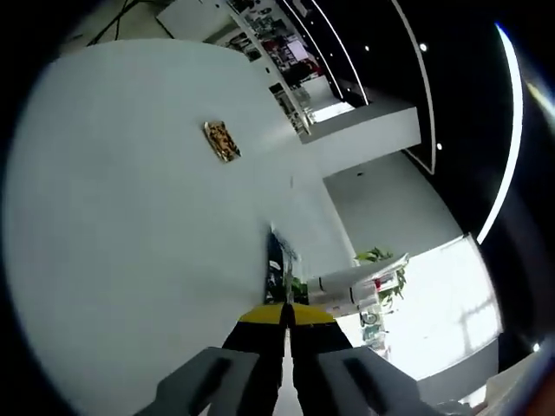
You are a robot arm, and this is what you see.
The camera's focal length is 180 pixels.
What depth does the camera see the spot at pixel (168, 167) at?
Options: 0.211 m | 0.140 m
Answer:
0.140 m
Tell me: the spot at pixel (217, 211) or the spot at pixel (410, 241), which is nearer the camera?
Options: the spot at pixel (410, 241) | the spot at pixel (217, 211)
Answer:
the spot at pixel (217, 211)
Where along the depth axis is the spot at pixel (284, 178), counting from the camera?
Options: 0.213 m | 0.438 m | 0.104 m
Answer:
0.438 m
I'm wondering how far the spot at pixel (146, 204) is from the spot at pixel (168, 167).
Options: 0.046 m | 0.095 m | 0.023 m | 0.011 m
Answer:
0.046 m
